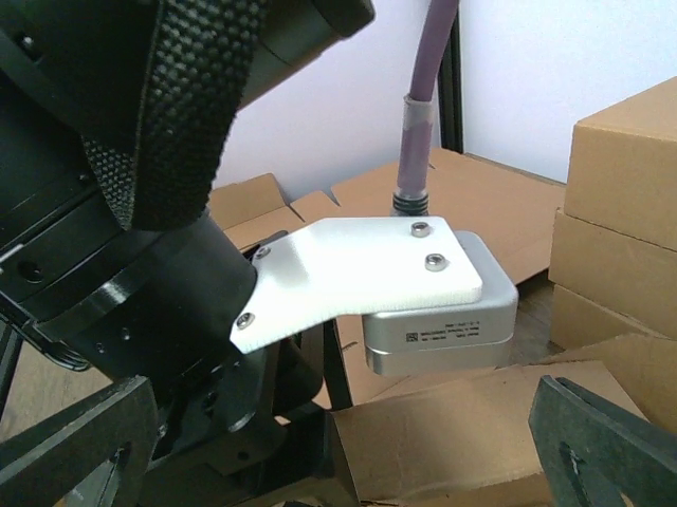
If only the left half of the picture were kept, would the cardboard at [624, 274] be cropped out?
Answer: yes
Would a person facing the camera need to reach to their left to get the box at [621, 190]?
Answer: yes
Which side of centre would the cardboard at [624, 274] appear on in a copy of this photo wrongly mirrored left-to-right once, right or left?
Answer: left
